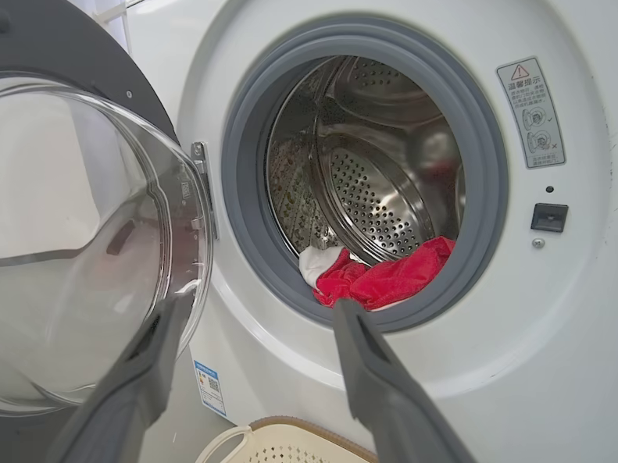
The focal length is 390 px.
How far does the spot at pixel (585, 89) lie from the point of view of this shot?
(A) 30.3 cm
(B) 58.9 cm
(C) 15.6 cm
A
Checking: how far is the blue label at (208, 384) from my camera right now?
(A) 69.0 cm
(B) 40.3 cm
A
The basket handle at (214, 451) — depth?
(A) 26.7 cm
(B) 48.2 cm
B
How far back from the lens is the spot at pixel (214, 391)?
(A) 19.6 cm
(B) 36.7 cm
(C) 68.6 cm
C
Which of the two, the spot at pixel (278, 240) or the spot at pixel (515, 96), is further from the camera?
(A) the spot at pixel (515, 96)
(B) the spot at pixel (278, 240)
B
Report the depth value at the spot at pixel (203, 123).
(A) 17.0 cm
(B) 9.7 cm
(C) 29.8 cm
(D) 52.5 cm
D
